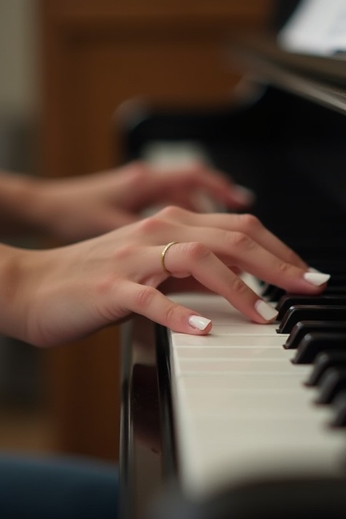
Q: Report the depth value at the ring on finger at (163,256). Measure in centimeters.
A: 57.9 centimeters
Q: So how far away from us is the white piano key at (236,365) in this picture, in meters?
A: 0.514 meters
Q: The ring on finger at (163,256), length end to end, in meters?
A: 0.015 meters
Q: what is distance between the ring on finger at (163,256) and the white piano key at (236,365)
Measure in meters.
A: 0.085 meters
